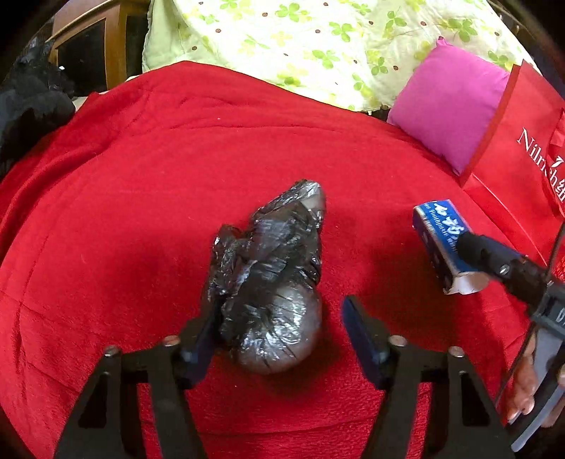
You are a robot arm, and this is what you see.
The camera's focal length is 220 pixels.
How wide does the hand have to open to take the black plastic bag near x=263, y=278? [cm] Approximately 5.6 cm
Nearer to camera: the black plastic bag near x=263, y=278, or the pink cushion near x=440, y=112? The black plastic bag
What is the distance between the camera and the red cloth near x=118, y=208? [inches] Approximately 6.5 in
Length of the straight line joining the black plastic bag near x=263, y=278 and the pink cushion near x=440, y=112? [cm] Approximately 53.8 cm
